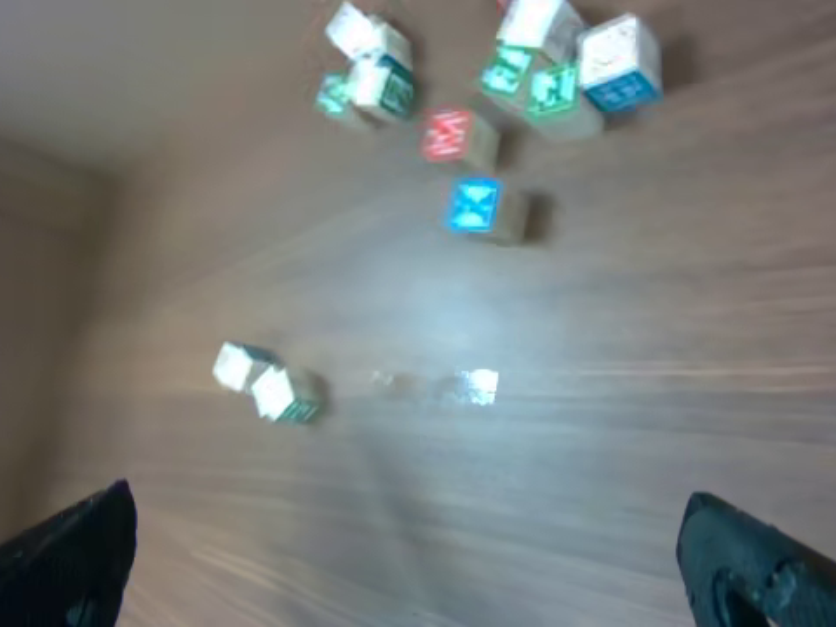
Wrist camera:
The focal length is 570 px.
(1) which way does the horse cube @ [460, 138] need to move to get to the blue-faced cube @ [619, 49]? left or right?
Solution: right
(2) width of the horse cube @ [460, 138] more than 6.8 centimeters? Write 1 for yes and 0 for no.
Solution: 0
